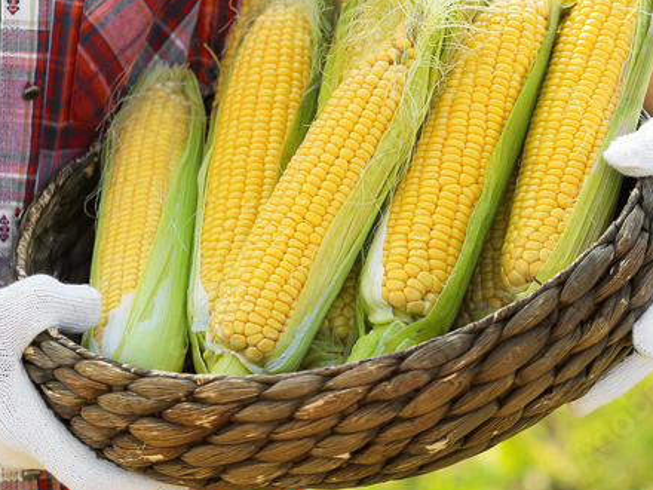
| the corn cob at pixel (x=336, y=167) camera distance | 0.964 m |
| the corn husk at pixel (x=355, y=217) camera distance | 0.969 m |
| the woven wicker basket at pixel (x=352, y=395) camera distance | 0.846 m |
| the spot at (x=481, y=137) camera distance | 0.978 m |
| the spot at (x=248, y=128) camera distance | 0.993 m |
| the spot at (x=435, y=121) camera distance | 0.991 m |
